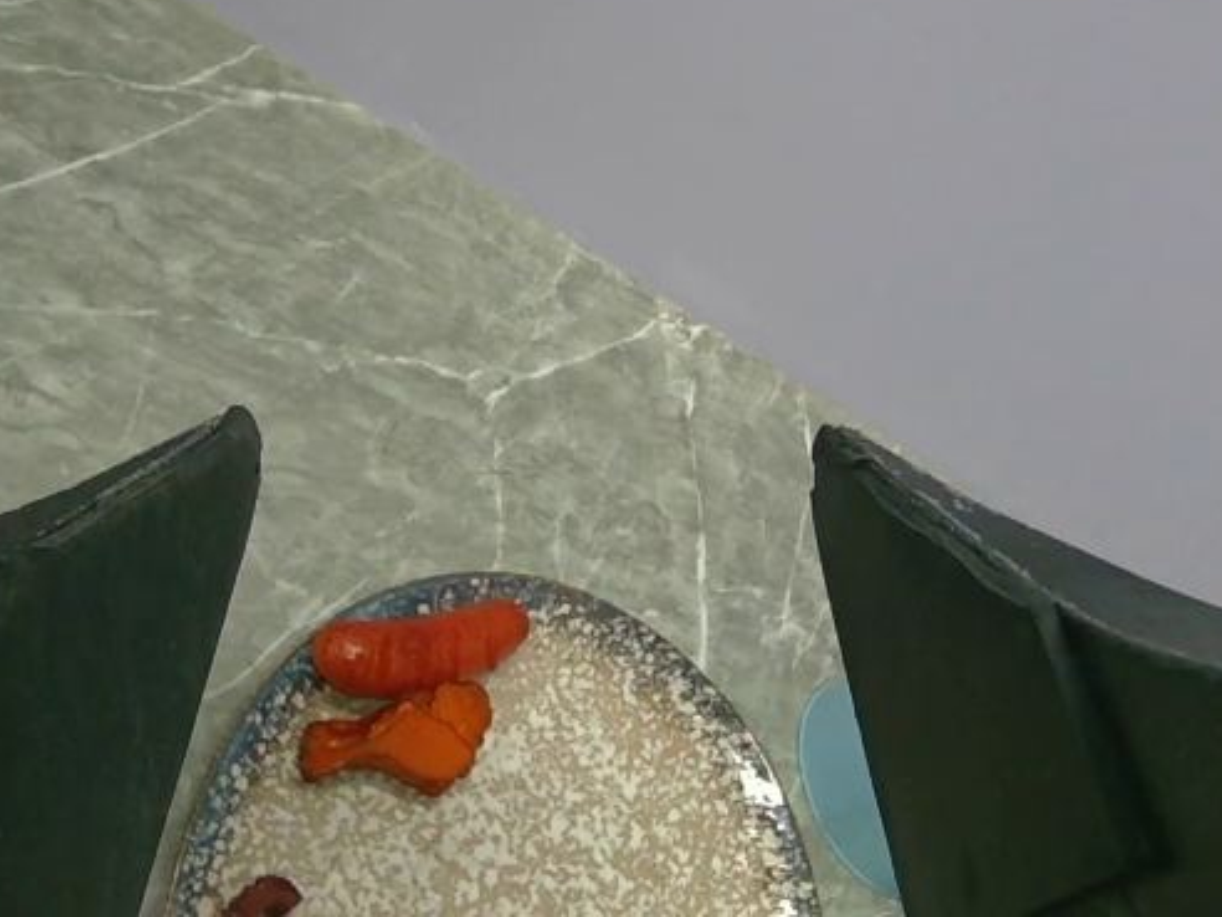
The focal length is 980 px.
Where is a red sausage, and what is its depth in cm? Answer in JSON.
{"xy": [378, 657], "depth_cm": 35.7}
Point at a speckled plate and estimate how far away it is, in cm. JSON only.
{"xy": [619, 791], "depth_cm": 41.2}
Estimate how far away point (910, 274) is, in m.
0.617
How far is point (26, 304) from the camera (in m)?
0.400
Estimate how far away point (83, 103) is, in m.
0.477
